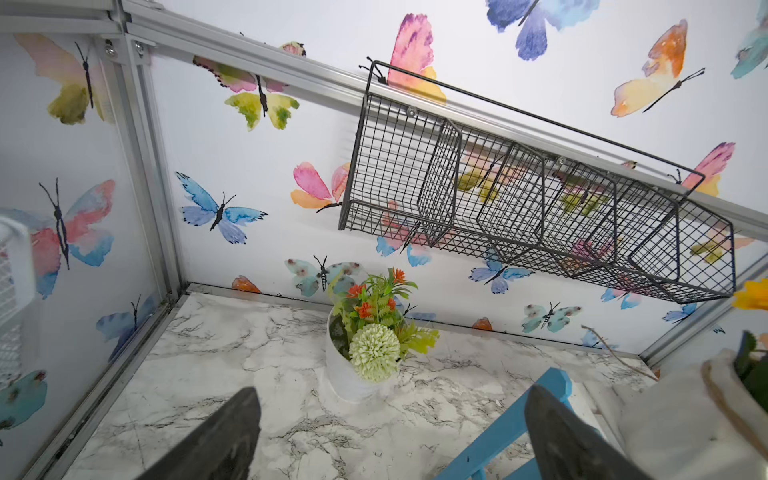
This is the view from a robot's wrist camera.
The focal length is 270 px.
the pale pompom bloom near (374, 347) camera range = 0.329 meters.
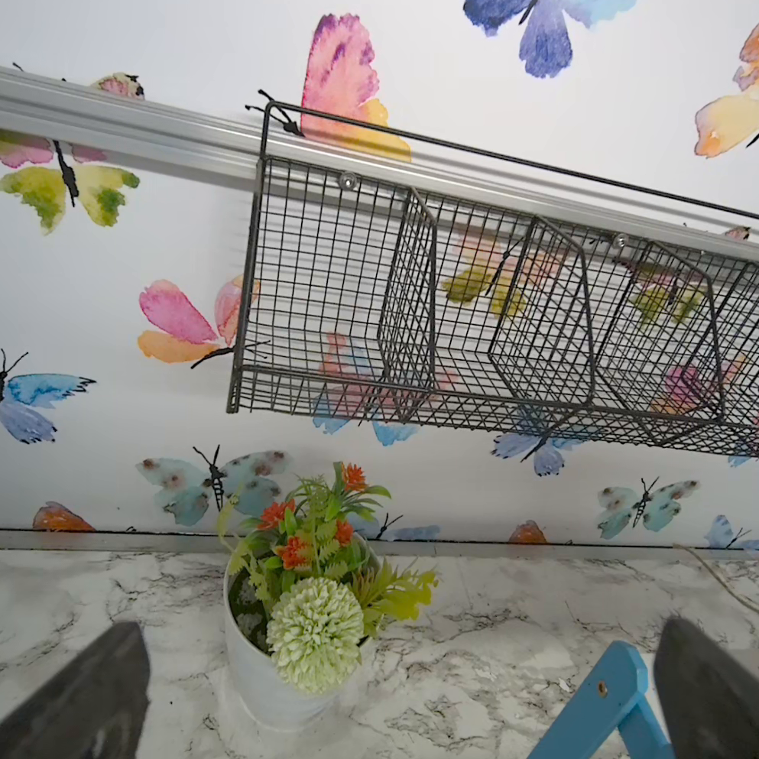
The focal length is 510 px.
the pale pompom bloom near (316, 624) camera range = 0.334 meters.
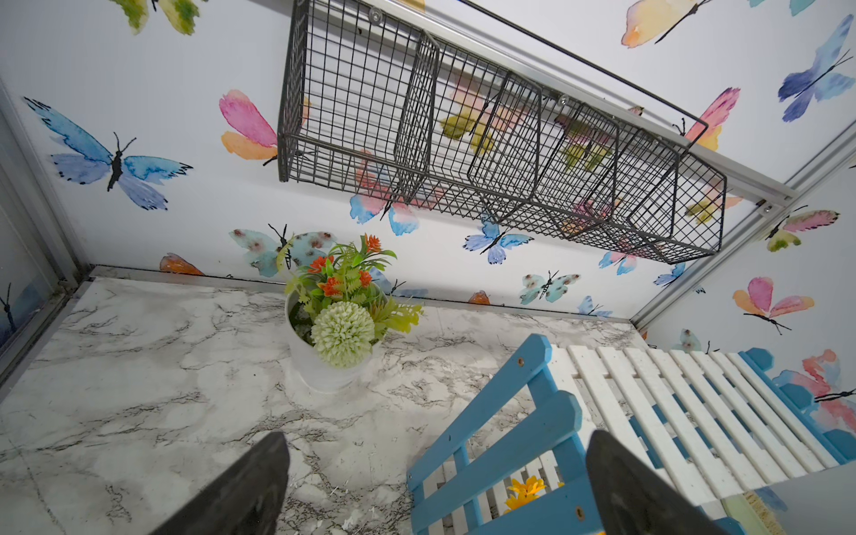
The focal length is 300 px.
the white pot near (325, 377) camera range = 0.374 meters.
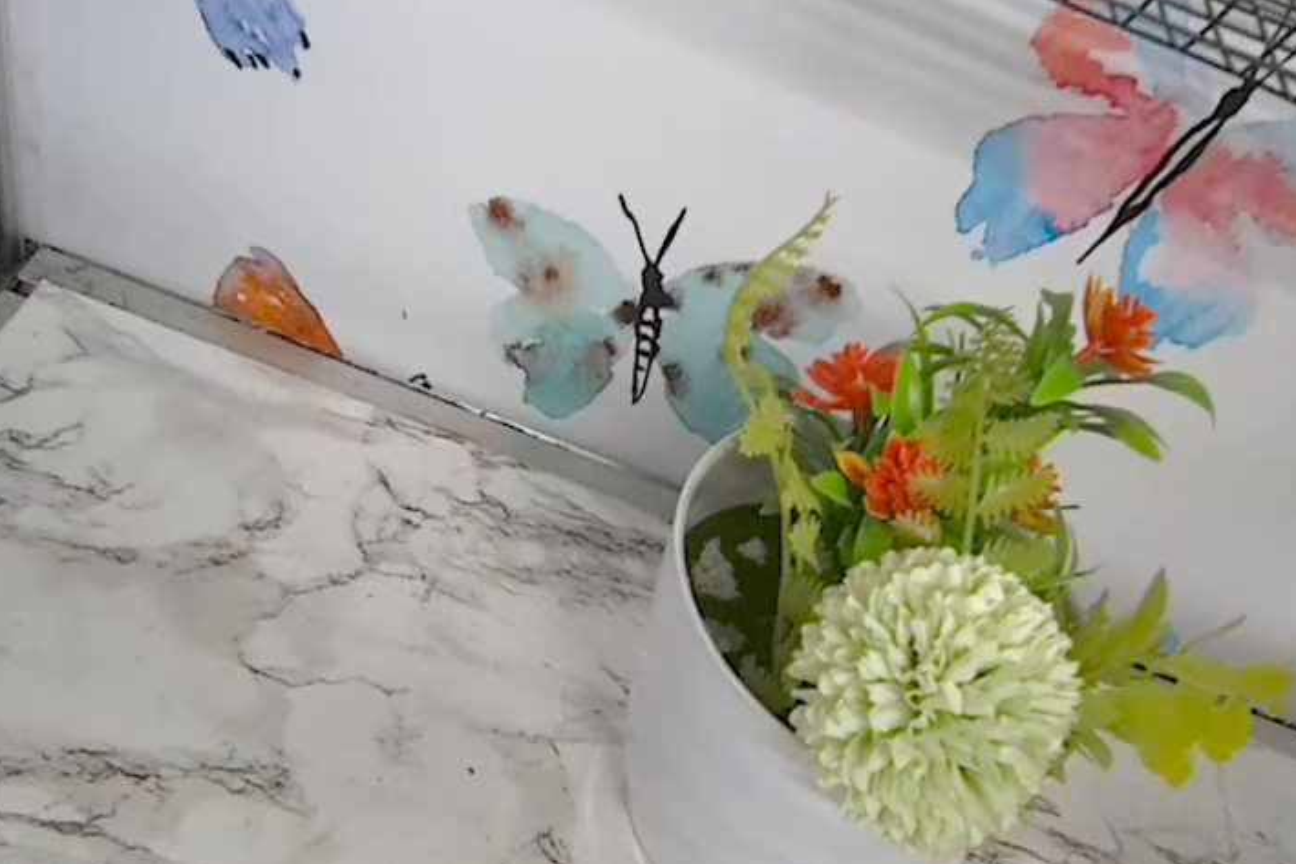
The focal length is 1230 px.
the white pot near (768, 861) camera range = 0.349 meters.
